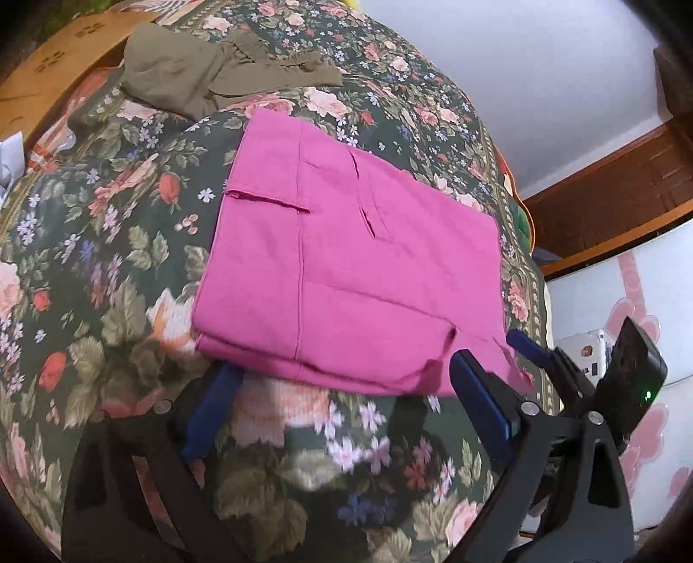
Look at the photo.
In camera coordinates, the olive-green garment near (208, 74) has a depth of 241mm.
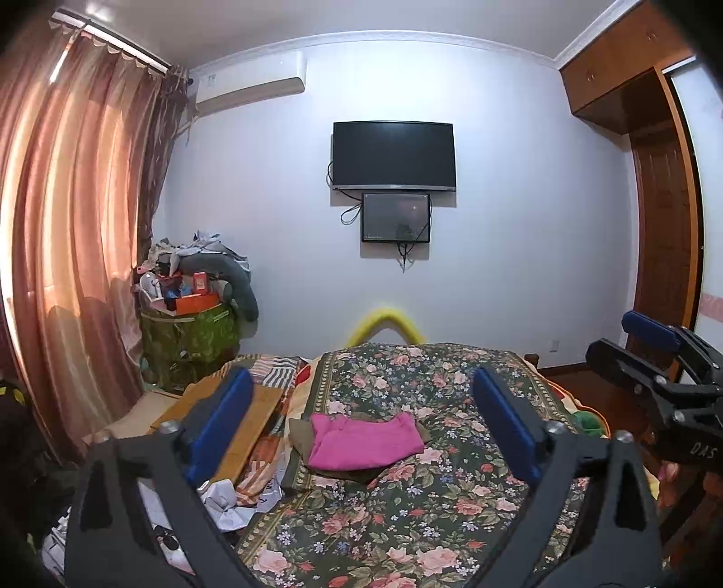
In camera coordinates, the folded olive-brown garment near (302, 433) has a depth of 587mm.
